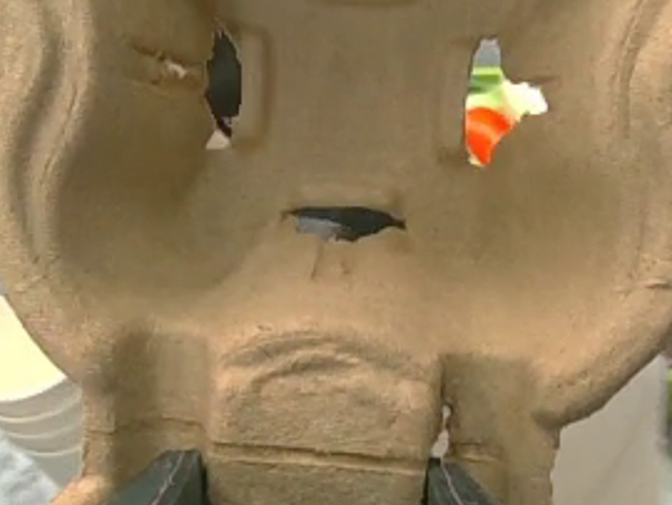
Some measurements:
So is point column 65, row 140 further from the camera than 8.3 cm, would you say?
Yes
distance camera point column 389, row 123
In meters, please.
Roughly 0.16 m from the viewpoint.
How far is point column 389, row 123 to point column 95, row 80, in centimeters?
Estimated: 5 cm.
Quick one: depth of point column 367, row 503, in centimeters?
Close to 14 cm.
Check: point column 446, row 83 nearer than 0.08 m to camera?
No
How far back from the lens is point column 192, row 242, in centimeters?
Roughly 15 cm from the viewpoint.
